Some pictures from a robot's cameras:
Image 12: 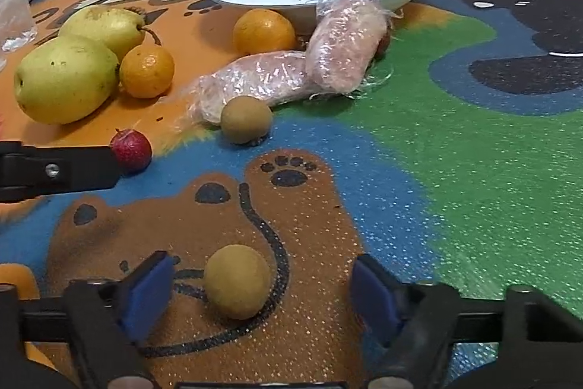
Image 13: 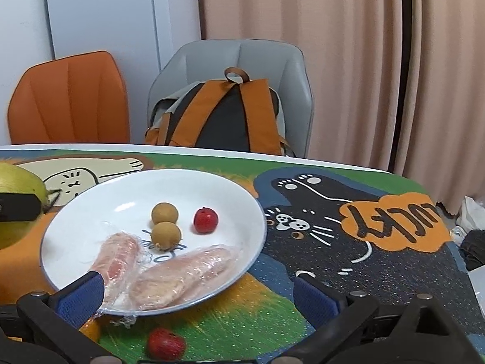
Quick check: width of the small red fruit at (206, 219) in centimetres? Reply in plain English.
2.5 cm wide.
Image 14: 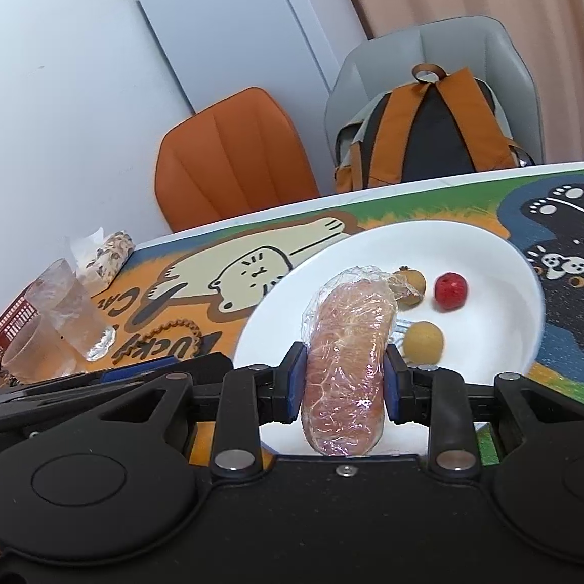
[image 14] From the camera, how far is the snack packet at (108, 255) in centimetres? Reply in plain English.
It's 61.2 cm away.
